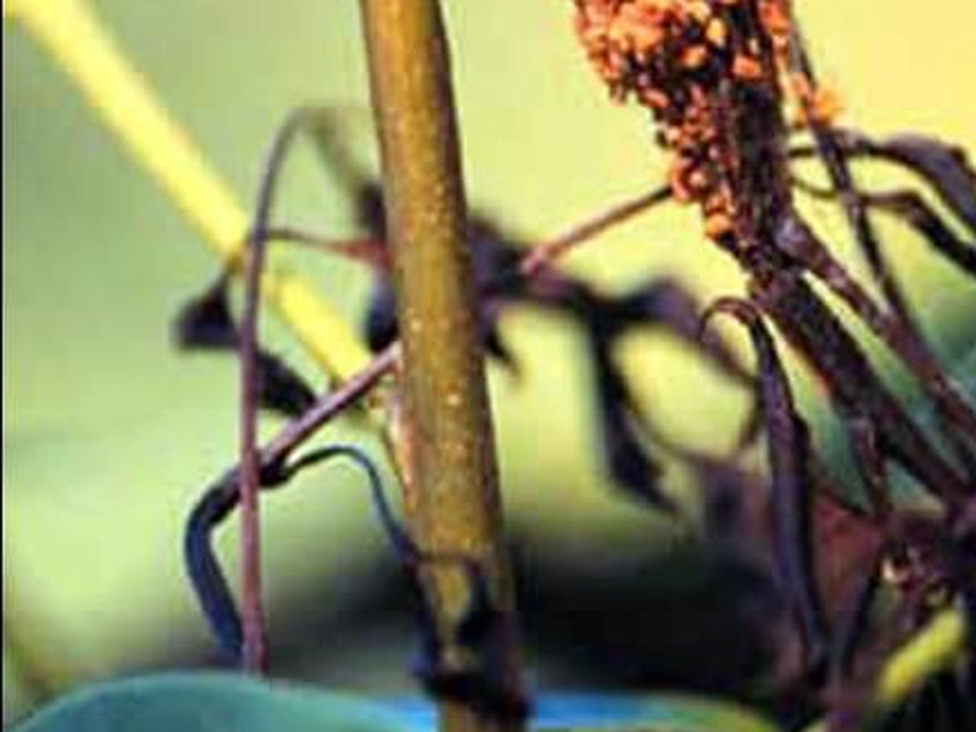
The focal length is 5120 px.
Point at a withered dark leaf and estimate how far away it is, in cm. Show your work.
Pixel: (788, 483)
Opposite edges: (748, 304), (815, 676)
Span in pixels = sqrt((815 - 748)**2 + (676 - 304)**2) = 378 px
Physical span ~ 2.5 cm
Depth = focal length * physical span / span in pixels = 5120 * 2.5 / 378 = 33.9 cm
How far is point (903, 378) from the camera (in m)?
0.37
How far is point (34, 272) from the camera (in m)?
0.71
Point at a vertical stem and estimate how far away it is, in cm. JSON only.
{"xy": [434, 268], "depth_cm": 33.2}
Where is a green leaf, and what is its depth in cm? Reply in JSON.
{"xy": [624, 719], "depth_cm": 39.3}
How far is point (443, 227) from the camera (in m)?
0.33
